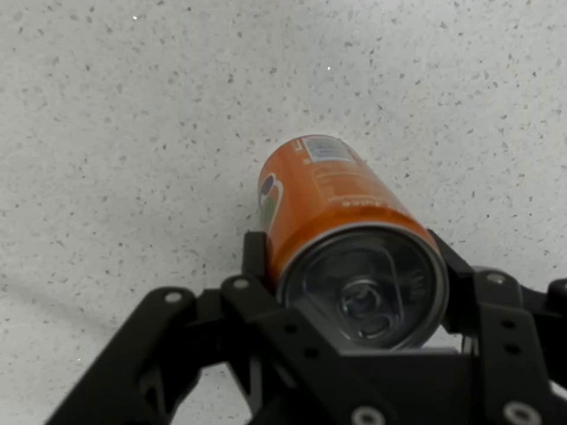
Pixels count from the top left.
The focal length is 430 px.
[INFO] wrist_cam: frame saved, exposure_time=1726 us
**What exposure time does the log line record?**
1726 us

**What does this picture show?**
An orange drink can sits between the black fingers of a gripper, above a pale speckled surface.

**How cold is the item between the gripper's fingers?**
I can't tell its temperature from a photo.

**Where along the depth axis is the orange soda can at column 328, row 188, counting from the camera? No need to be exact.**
15 centimeters

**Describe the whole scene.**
The view looks down on a light grey surface covered in small dark specks. A black mechanical gripper reaches in from the bottom, with its fingers on either side of an orange can. The can's metal top and pull tab face the camera, and part of its printed side is visible.

